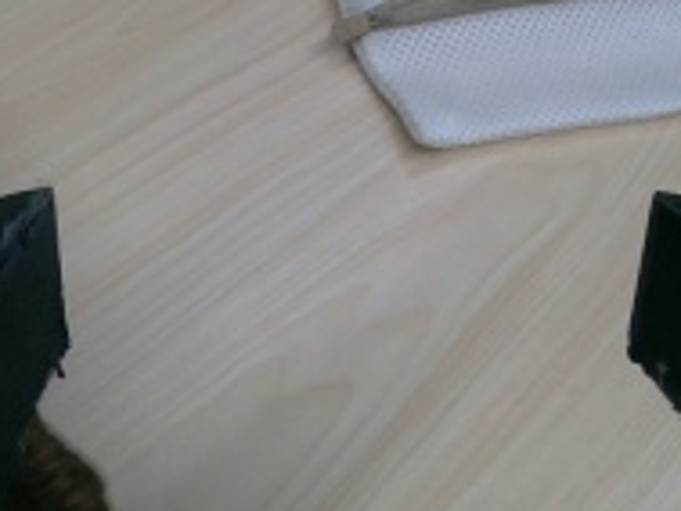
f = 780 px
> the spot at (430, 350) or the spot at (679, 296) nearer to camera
spot at (679, 296)
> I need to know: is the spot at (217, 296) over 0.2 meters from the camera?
Yes
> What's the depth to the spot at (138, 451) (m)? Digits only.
0.247
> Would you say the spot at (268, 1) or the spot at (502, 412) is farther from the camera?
spot at (268, 1)
